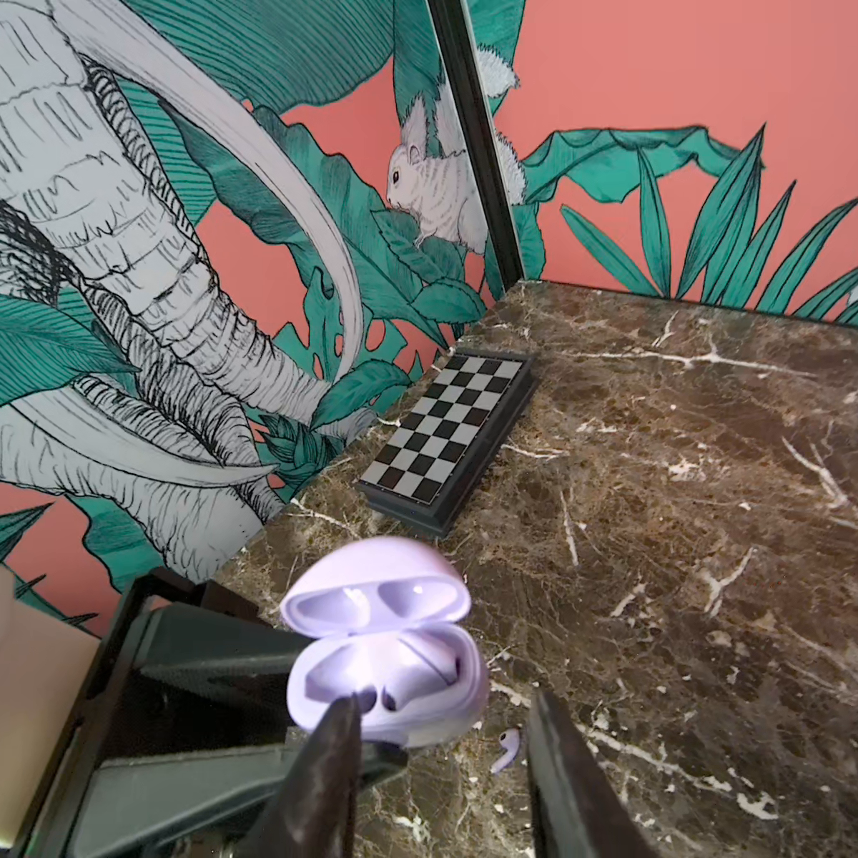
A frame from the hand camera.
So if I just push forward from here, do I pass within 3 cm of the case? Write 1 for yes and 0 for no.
1

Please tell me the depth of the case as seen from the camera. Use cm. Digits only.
11.5

